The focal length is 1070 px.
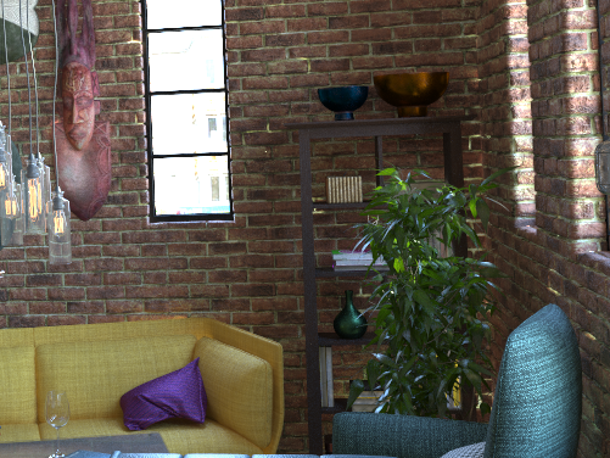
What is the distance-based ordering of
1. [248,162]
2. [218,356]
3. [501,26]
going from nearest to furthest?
[501,26] < [218,356] < [248,162]

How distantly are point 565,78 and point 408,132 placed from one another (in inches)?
51.8

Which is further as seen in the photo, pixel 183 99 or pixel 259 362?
pixel 183 99

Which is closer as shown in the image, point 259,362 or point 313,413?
point 259,362

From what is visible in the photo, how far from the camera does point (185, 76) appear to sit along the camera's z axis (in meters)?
5.22

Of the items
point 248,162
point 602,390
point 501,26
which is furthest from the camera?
point 248,162

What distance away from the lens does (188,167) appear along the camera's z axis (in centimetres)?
526

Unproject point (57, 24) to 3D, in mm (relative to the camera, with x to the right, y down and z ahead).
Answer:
(-1175, -977, 5002)

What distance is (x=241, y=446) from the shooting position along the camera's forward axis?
4.51 meters

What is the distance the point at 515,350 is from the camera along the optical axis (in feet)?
9.52

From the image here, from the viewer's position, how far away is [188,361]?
197 inches

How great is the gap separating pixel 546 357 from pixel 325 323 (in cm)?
232

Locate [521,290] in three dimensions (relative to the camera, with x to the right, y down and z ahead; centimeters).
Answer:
(82, 23, 440)

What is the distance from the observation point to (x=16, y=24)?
16.2 feet

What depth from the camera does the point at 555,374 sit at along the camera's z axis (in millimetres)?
2983

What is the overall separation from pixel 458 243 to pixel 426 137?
583 millimetres

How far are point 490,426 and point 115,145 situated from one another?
2730mm

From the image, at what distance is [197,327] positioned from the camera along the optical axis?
518 cm

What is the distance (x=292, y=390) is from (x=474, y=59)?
175 centimetres

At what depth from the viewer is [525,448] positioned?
114 inches

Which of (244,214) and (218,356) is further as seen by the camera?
(244,214)

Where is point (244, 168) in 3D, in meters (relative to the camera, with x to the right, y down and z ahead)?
(-0.29, -0.29, 5.14)

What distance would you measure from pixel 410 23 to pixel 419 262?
135 cm
